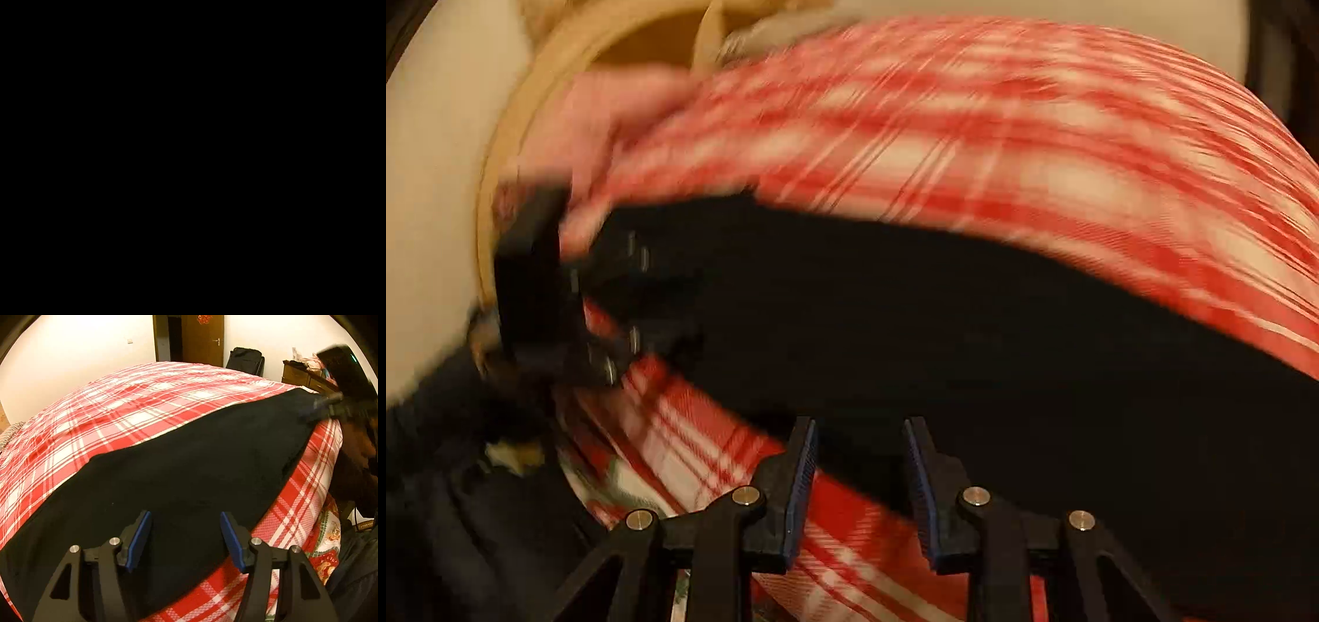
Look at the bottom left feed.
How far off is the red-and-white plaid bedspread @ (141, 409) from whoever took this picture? roughly 11.1 in
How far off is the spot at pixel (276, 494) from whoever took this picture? roughly 5.5 in
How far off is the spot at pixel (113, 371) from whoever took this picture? roughly 60.9 in
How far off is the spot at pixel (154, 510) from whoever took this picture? roughly 4.8 in
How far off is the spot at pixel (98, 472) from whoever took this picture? roughly 5.6 in
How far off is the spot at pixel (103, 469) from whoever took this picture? roughly 5.7 in
